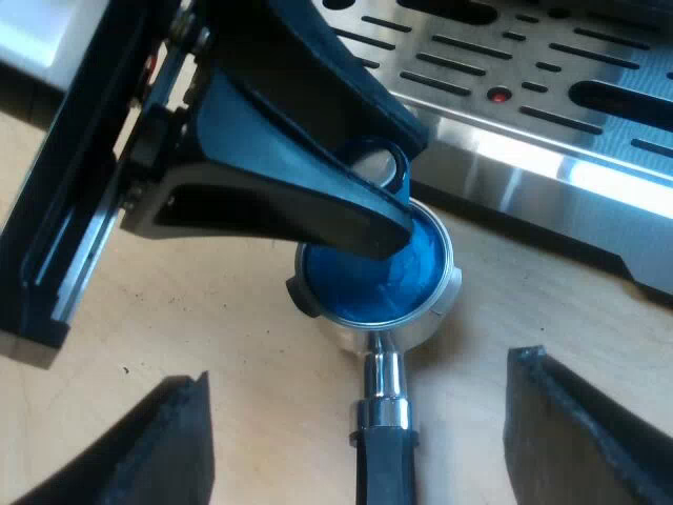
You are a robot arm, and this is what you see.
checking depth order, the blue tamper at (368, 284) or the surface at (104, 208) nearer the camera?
surface at (104, 208)
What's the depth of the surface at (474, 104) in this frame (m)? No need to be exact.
0.29
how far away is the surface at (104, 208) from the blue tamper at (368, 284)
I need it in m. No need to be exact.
0.11
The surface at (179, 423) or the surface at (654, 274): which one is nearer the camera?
surface at (179, 423)
